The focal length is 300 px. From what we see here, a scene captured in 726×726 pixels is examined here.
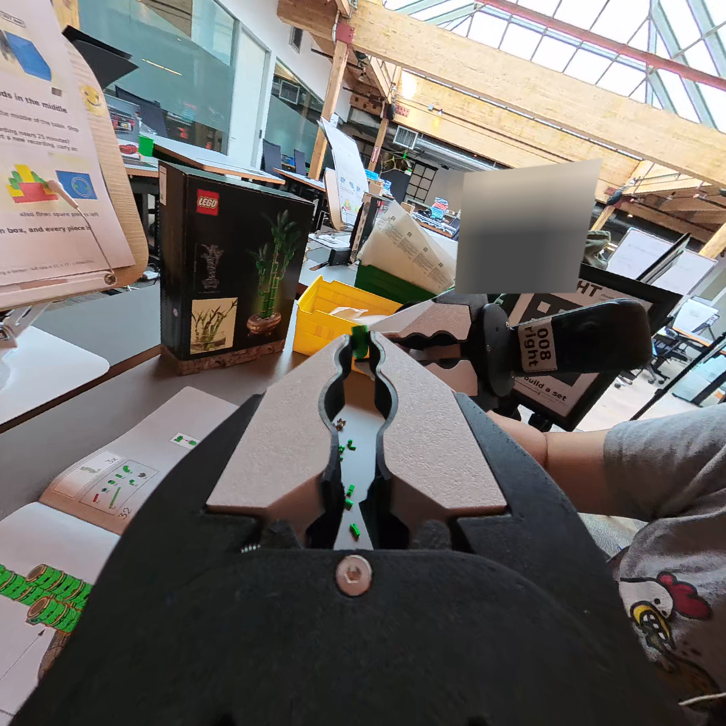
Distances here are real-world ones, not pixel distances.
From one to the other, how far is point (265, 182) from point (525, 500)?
3.366m

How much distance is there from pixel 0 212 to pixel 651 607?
64.9 cm

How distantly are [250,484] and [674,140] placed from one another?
7258mm

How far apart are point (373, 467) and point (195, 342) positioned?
304 millimetres

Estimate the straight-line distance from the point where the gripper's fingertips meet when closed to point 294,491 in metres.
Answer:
0.097

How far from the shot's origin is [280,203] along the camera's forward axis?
41.6 cm

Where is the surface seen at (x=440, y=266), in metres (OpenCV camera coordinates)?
(0.208, -0.258, 0.817)

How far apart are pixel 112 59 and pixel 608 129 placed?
6.370m

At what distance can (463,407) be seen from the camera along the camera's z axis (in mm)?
90

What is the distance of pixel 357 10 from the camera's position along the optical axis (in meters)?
4.964

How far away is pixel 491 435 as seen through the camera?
8.1cm

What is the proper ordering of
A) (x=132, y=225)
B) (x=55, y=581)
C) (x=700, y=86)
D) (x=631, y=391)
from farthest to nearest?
(x=700, y=86) > (x=631, y=391) > (x=132, y=225) > (x=55, y=581)

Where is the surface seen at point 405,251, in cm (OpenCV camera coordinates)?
(11.6, -30.2, 82.4)

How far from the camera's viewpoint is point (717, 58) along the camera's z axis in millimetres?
4397

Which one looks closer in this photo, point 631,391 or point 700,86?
point 631,391

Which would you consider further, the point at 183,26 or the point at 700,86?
the point at 700,86

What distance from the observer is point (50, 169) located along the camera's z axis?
0.935 feet

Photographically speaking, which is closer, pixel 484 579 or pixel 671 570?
pixel 484 579

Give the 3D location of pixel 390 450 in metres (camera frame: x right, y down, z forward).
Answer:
(0.007, 0.022, 0.077)

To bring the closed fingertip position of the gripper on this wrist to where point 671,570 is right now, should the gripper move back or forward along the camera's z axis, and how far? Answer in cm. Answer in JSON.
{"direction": "forward", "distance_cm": 11.2}

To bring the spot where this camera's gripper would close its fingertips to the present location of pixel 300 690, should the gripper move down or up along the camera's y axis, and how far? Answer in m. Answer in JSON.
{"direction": "down", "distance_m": 0.057}

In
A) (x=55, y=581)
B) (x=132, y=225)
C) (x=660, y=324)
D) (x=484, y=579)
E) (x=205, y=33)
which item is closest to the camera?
(x=484, y=579)

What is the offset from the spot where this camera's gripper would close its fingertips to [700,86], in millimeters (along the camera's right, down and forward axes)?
(5076, -4144, 4433)

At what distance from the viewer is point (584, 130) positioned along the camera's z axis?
477.5 cm

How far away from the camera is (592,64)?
4989mm

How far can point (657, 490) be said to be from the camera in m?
0.308

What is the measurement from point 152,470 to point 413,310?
1.026 ft
